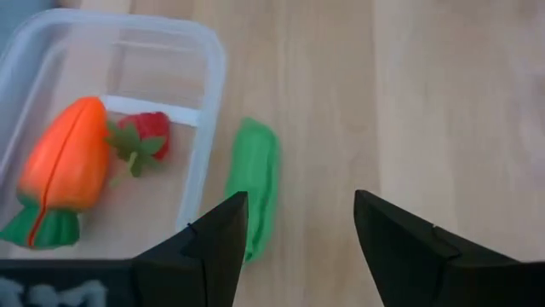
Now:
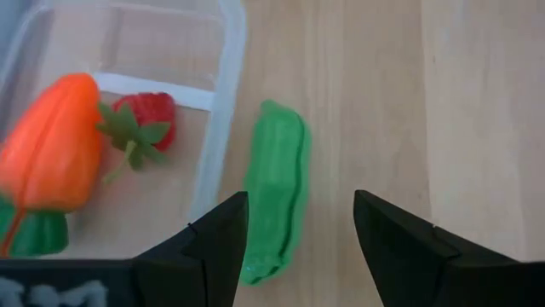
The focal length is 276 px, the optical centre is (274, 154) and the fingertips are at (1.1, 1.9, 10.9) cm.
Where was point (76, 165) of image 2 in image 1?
[88, 172]
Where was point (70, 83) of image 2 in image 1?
[84, 105]
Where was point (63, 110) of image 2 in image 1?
[78, 127]
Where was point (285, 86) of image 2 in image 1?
[260, 104]
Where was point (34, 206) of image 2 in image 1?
[54, 205]
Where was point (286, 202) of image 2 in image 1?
[259, 200]
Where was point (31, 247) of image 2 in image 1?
[52, 239]
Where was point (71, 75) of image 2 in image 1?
[84, 98]
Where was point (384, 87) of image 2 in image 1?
[341, 104]
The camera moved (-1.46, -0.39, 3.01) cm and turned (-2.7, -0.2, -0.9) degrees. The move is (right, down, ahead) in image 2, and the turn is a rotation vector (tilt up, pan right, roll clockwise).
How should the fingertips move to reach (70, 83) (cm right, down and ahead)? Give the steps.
In image 1: (84, 105)
Lens distortion: small
Corrected for the turn = (84, 105) rotated by (2.7, 0.2, 0.9) degrees = (84, 89)
Disparity in x = 84 - 70 = 14 px
Pixels from centre = 84 - 274 = -190 px
Depth = (focal length · move right - pixels from centre · move ahead) / disparity = (276 · (-1.46) - (-190) · 3.01) / 14 = (-402.96 - (-571.9)) / 14 = 168.94 / 14 = 12.1 cm
Right of the camera = (x - centre x) · depth / focal length = (70 - 274) · 12.1 / 276 = -8.9 cm
Down from the camera = (y - centre y) · depth / focal length = (83 - 154) · 12.1 / 276 = -3.1 cm
From the fingertips = (right, down, depth) - fingertips = (-8.9, -3.1, 12.1) - (1.1, 1.9, 10.9) = (-10.0, -5.0, 1.2) cm
Is that point where the fingertips would close? no
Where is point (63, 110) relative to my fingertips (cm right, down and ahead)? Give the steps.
In image 1: (78, 127)
Lens distortion: small
Corrected for the turn = (78, 127) rotated by (2.7, 0.2, 0.9) degrees = (79, 111)
Disparity in x = 79 - 63 = 16 px
Pixels from centre = 79 - 274 = -195 px
Depth = (focal length · move right - pixels from centre · move ahead) / disparity = (276 · (-1.46) - (-195) · 3.01) / 16 = (-402.96 - (-586.95)) / 16 = 183.99 / 16 = 11.5 cm
Right of the camera = (x - centre x) · depth / focal length = (63 - 274) · 11.5 / 276 = -8.8 cm
Down from the camera = (y - centre y) · depth / focal length = (110 - 154) · 11.5 / 276 = -1.8 cm
From the fingertips = (right, down, depth) - fingertips = (-8.8, -1.8, 11.5) - (1.1, 1.9, 10.9) = (-9.9, -3.7, 0.6) cm
Is that point where the fingertips would close? no
